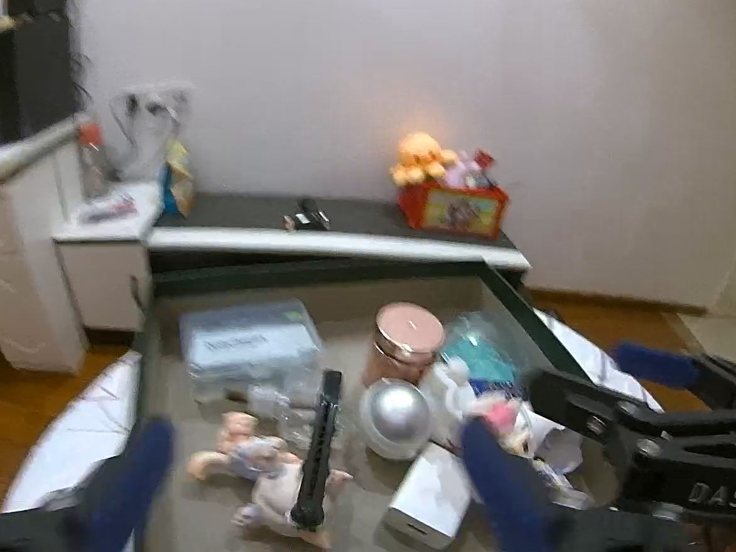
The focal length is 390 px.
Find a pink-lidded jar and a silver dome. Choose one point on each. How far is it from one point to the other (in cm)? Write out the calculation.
Pink-lidded jar: pixel (402, 341), depth ≈ 22.9 cm
Silver dome: pixel (394, 416), depth ≈ 20.5 cm
Difference across the image ≈ 4.1 cm
Depth difference = 22.9 − 20.5 = 2.4 cm
Distance = √(difference across the image² + depth difference²) = √(4.1² + 2.4²) = 4.8 cm
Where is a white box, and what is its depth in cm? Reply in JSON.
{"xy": [428, 498], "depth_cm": 17.9}
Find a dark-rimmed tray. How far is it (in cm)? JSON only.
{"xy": [309, 270], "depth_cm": 28.7}
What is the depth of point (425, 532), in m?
0.173
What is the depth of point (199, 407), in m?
0.241
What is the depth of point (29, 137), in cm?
80.1
